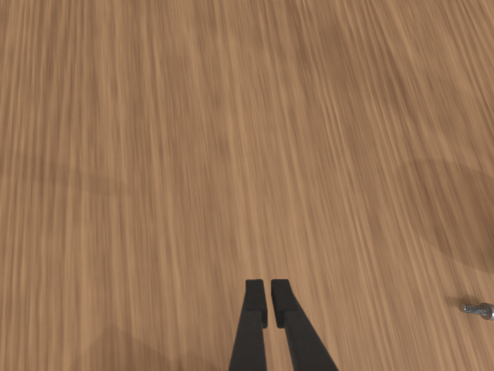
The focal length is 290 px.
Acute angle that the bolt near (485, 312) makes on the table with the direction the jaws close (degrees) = 9
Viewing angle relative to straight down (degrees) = 16
